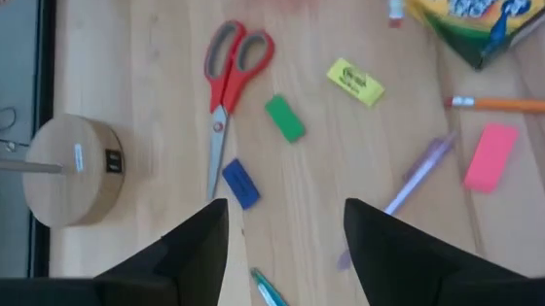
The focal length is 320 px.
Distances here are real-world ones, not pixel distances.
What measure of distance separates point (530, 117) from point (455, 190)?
0.072 m

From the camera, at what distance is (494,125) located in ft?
0.764

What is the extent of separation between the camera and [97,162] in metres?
0.350

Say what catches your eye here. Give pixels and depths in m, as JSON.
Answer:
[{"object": "purple pen", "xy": [413, 180], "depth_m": 0.247}]

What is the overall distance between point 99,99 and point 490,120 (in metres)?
0.434

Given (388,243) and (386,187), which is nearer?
(388,243)

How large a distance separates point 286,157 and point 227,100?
0.288ft

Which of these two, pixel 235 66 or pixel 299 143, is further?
pixel 235 66

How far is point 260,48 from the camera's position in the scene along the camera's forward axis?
0.326m

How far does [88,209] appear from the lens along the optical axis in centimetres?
34.6

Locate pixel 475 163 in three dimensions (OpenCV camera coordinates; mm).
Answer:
(148, 8, 234)

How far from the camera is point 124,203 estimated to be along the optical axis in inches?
14.49

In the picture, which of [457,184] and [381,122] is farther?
[381,122]

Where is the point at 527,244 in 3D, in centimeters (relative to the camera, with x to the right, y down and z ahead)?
(17.4, 6.2, 21.8)

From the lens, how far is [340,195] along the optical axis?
0.272 m

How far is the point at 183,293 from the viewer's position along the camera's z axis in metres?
0.062

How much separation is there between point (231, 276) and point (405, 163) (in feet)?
0.618

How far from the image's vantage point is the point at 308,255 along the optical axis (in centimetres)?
27.4
